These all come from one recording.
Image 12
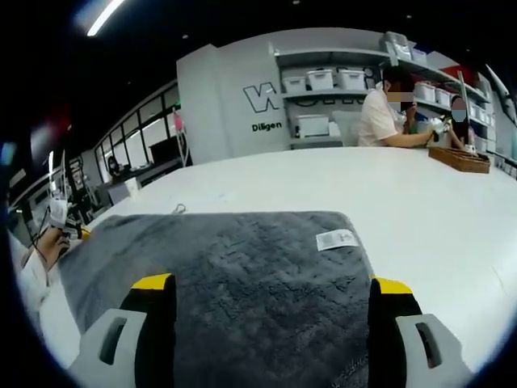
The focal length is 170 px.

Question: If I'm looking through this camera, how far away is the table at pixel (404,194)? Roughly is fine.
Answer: approx. 0.27 meters

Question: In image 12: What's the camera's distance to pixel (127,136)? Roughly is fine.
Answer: approx. 3.52 meters

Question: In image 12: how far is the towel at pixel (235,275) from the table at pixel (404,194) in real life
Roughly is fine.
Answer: approx. 0.35 meters

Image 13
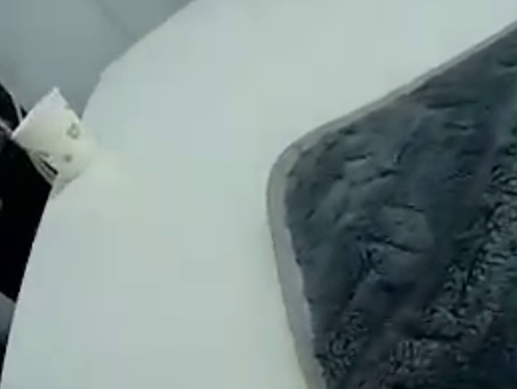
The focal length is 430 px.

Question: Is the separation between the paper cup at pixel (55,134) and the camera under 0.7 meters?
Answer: yep

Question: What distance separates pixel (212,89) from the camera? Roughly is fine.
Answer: approx. 0.37 meters

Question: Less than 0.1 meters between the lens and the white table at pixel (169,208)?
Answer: nope

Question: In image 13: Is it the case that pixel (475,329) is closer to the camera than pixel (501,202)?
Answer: yep

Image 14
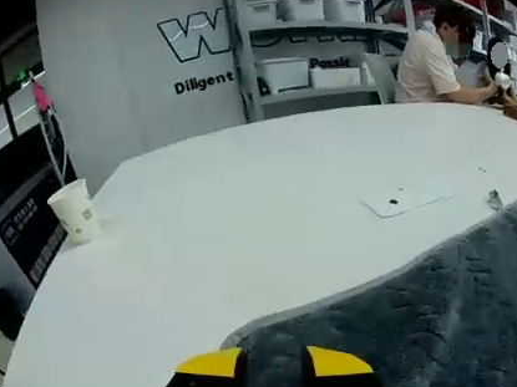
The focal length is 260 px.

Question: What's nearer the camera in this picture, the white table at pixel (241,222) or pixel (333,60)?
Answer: the white table at pixel (241,222)

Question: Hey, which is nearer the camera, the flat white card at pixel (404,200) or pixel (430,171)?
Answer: the flat white card at pixel (404,200)

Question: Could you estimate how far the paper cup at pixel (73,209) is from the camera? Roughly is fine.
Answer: approx. 0.32 meters

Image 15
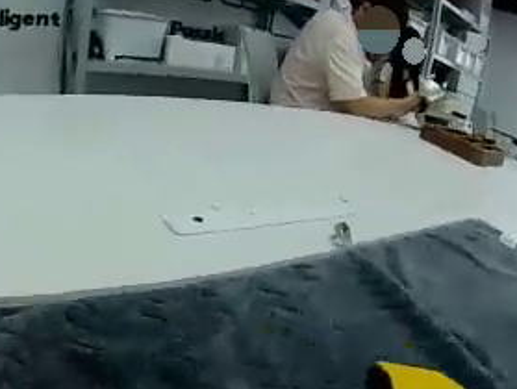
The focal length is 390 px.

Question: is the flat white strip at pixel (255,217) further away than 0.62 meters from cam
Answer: nope

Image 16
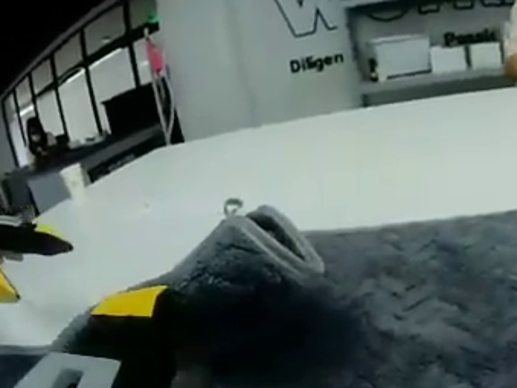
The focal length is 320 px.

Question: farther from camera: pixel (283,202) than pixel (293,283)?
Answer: yep

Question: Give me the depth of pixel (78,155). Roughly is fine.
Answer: approx. 2.40 meters

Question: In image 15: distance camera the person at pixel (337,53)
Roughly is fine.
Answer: approx. 1.32 meters

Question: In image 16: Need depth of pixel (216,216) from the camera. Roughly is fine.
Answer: approx. 0.45 meters

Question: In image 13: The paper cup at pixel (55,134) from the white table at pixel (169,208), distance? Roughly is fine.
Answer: approx. 0.23 meters

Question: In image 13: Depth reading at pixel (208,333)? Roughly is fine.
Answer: approx. 0.18 meters

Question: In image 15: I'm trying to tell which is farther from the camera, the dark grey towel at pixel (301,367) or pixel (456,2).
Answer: pixel (456,2)

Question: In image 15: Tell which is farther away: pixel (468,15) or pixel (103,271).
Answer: pixel (468,15)

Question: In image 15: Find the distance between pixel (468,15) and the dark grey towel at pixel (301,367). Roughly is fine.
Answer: approx. 4.68 meters

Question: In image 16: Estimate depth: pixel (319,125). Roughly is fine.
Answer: approx. 0.83 meters

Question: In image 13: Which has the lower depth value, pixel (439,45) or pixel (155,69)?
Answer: pixel (439,45)

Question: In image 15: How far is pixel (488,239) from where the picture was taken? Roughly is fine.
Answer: approx. 0.53 meters

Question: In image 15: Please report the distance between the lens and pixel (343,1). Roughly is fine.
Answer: approx. 1.38 meters

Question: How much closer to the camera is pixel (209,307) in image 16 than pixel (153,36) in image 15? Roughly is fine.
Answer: 1.93 meters

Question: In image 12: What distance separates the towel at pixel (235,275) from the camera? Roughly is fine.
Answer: approx. 0.18 meters

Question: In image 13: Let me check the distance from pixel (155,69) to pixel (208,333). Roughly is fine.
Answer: approx. 0.46 meters

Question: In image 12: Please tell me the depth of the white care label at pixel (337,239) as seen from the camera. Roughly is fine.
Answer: approx. 0.20 meters

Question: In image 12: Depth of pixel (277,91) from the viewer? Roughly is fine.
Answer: approx. 2.17 meters

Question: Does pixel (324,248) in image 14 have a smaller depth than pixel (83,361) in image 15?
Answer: nope

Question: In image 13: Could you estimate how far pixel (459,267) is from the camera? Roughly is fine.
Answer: approx. 0.12 meters

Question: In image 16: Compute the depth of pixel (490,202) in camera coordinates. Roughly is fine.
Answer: approx. 0.25 meters

